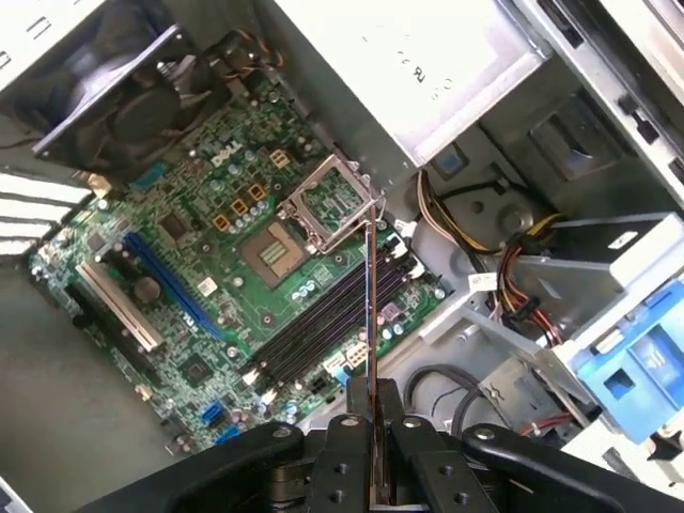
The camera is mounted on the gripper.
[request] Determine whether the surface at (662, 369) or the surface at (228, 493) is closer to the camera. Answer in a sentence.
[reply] That's the surface at (228, 493).
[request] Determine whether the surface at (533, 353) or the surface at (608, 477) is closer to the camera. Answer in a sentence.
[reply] That's the surface at (608, 477).
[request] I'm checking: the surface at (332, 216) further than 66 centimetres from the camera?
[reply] Nope
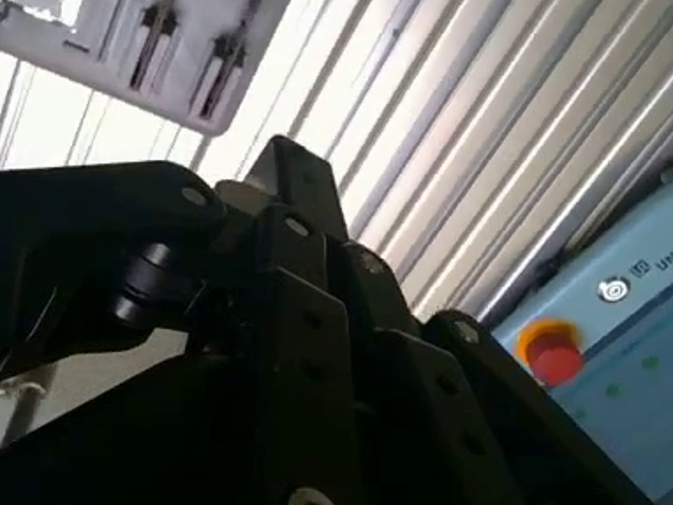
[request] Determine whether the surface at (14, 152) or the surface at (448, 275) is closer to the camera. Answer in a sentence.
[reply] That's the surface at (14, 152).
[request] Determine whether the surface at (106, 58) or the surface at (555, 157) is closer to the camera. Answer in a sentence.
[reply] That's the surface at (106, 58).
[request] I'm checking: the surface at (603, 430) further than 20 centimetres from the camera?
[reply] Yep
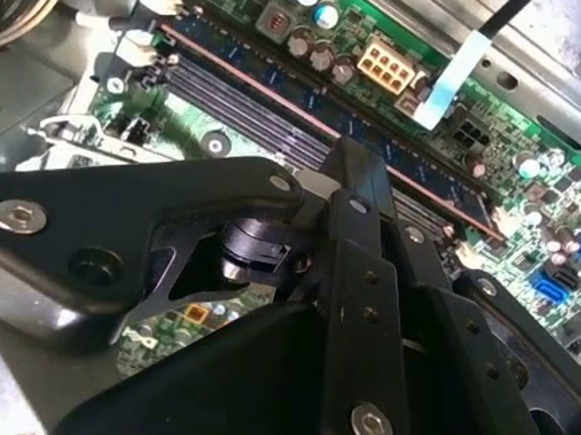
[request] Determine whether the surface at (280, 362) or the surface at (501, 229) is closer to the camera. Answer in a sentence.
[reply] That's the surface at (280, 362).
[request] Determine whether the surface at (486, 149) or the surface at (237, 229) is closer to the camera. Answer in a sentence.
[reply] That's the surface at (237, 229).
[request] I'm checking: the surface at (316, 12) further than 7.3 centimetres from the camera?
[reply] Yep
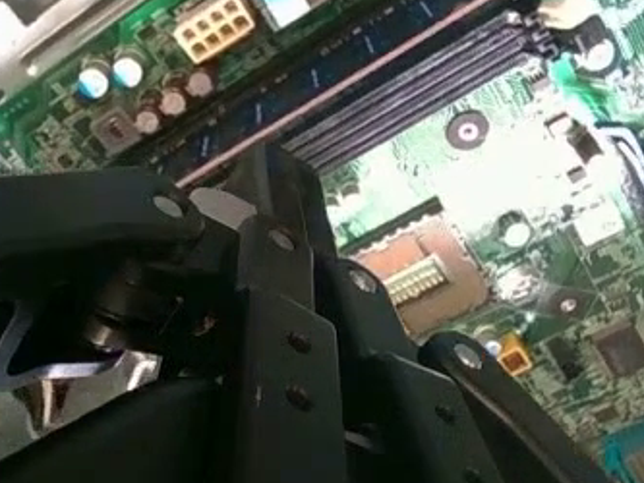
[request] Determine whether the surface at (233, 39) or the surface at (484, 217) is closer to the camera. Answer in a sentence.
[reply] That's the surface at (233, 39).
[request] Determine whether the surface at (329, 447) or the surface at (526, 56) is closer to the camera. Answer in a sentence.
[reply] That's the surface at (329, 447).
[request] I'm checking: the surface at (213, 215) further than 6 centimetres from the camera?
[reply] Yep
